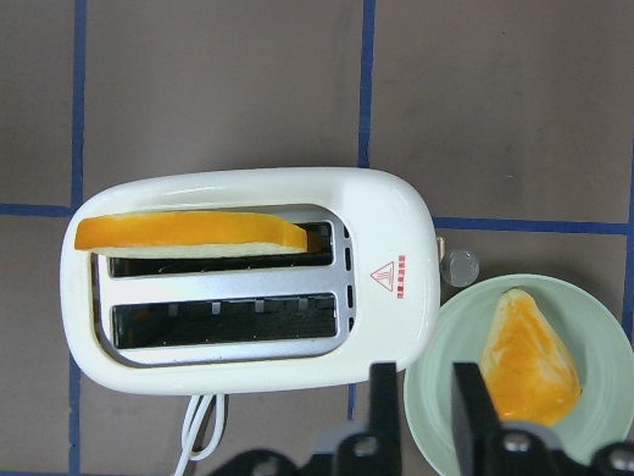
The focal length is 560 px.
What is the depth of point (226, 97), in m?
0.49
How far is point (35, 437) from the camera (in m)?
0.50
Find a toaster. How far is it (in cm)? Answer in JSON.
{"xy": [285, 321], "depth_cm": 35.2}
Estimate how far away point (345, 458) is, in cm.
10.9
